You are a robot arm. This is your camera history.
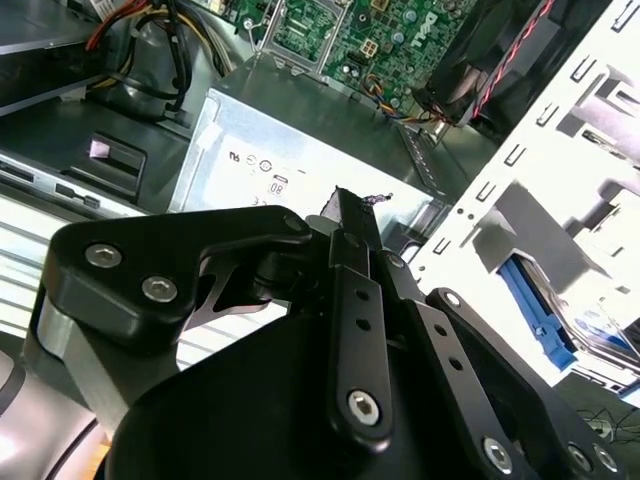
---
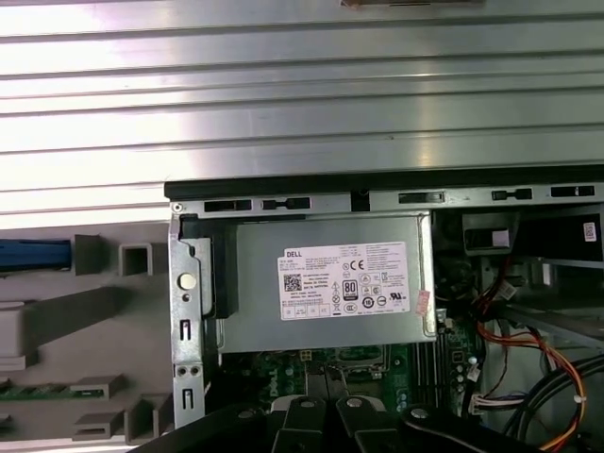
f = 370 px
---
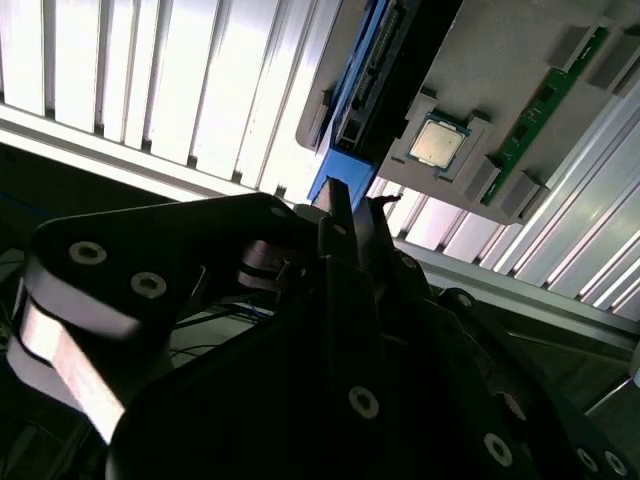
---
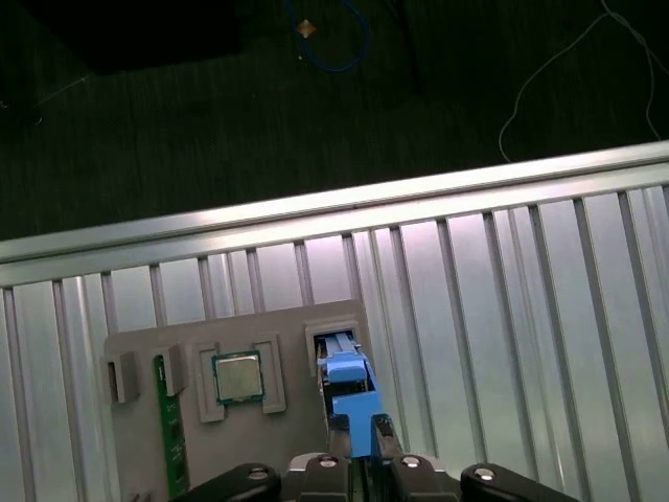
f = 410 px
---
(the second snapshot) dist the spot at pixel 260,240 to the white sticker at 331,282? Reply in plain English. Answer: I'd say 1.9 inches.
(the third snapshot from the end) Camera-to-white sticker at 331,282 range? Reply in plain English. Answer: The camera is 8.7 inches from the white sticker at 331,282.
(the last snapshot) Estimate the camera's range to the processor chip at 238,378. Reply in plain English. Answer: Approximately 12.2 inches.
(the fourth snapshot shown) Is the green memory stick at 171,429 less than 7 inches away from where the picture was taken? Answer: Nope
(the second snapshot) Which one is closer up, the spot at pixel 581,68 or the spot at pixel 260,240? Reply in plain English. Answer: Looks like the spot at pixel 260,240.
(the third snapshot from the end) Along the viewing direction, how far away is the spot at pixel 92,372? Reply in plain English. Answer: That's 14.3 inches.
